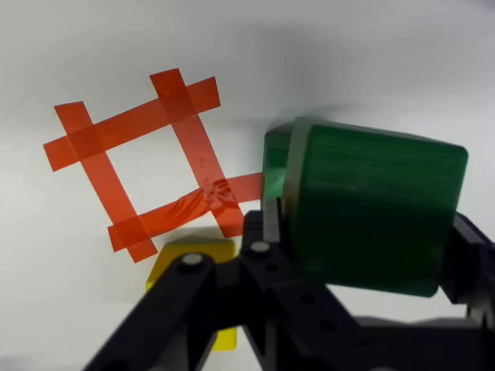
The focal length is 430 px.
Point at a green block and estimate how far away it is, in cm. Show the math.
Location: (373, 214)
Edge pixels: (356, 286), (381, 130)
Size in the image = √((381 - 356)² + (286 - 130)²) = 158 px
True size ≈ 5.2 cm
Depth = focal length · true size / size in the image = 430 · 5.2 / 158 = 14.2 cm
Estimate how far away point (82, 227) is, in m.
0.286
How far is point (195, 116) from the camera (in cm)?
26.8
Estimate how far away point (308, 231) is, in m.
0.138
